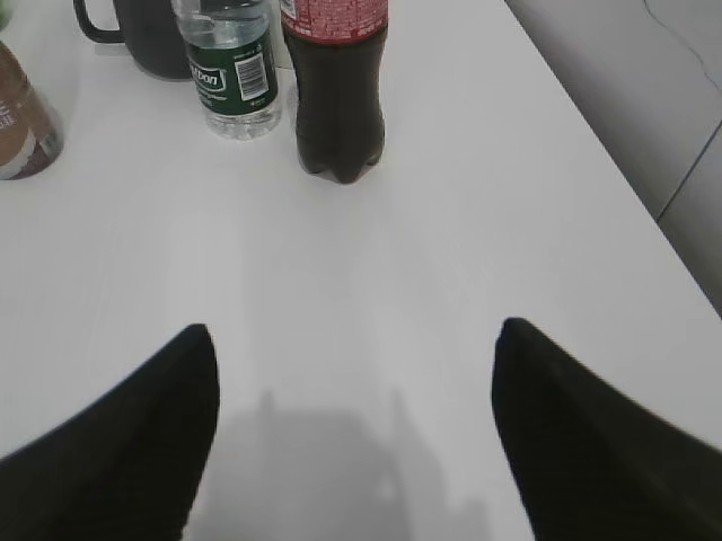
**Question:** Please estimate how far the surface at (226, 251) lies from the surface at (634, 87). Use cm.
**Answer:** 33.8 centimetres

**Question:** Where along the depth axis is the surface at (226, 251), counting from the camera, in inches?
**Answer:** 13.8 inches

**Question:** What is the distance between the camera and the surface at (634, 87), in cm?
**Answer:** 43.9 centimetres

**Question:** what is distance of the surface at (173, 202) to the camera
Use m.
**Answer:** 0.375 metres

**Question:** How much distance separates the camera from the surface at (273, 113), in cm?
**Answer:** 41.5 centimetres

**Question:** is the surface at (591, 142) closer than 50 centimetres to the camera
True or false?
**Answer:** True

